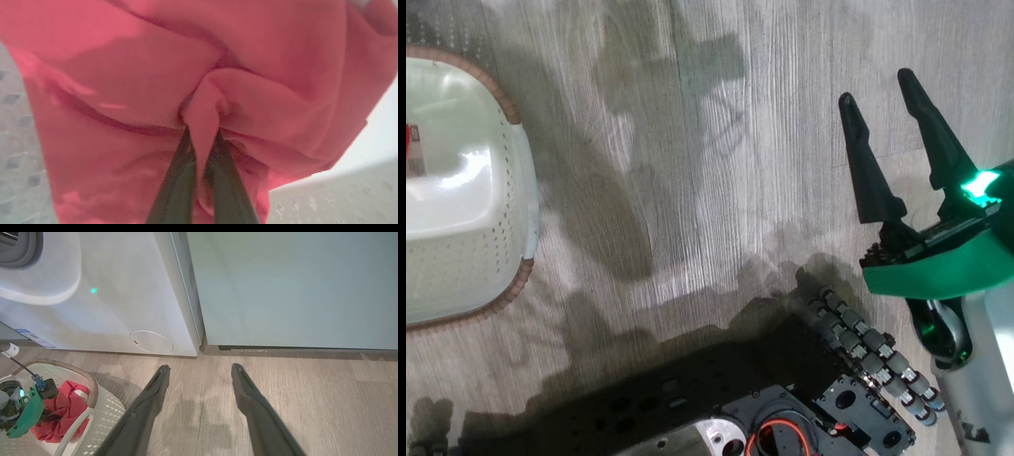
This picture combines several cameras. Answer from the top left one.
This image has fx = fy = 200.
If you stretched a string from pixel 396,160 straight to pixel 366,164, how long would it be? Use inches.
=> roughly 0.8 in
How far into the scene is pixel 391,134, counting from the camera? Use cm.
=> Somewhere near 12.1 cm.
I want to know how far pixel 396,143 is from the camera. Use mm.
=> Somewhere near 123 mm.
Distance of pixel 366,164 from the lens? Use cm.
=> Roughly 13.6 cm from the viewpoint.
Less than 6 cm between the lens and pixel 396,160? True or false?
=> false
